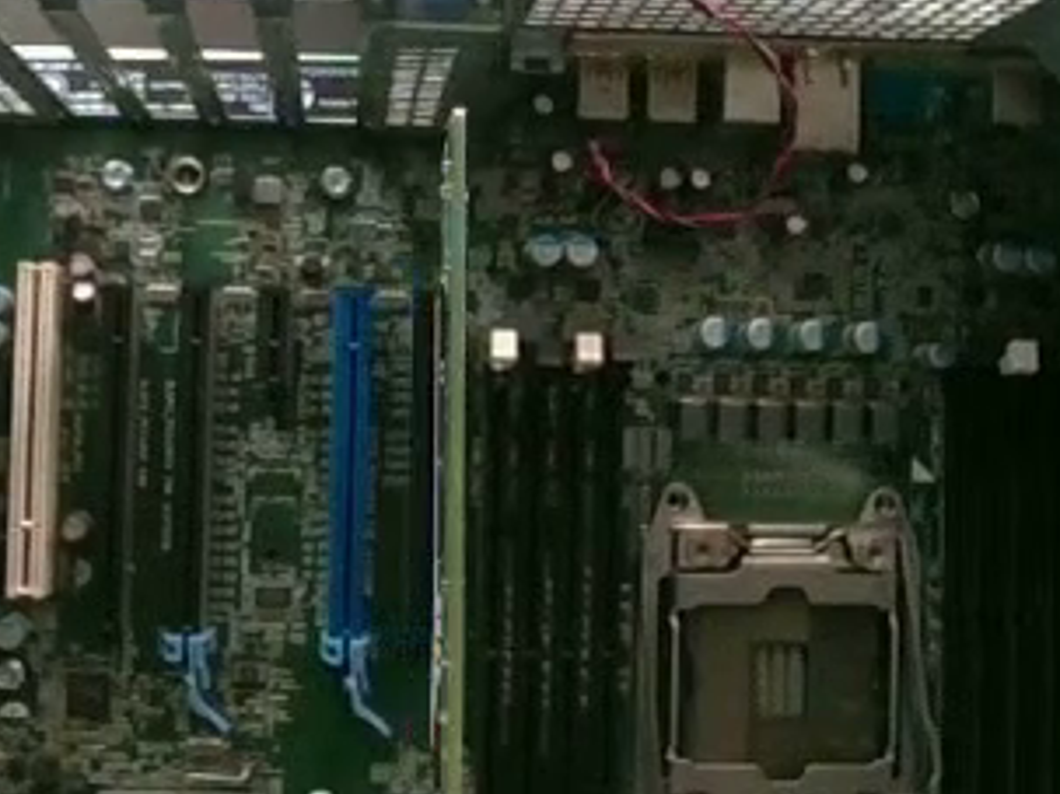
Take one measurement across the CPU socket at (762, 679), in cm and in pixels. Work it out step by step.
True size ~ 7.7 cm
Endpoints: (637, 677), (924, 682)
Size in the image = sqrt((924 - 637)**2 + (682 - 677)**2) = 287 px
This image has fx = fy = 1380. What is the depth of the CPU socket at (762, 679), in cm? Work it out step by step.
Depth = focal length * true size / size in the image = 1380 * 7.7 / 287 = 37.0 cm
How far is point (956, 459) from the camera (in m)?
0.37
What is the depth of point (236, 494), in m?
0.36
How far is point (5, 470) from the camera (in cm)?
36.4
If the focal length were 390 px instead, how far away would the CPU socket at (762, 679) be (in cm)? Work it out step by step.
Depth = focal length * true size / size in the image = 390 * 7.7 / 287 = 10.5 cm
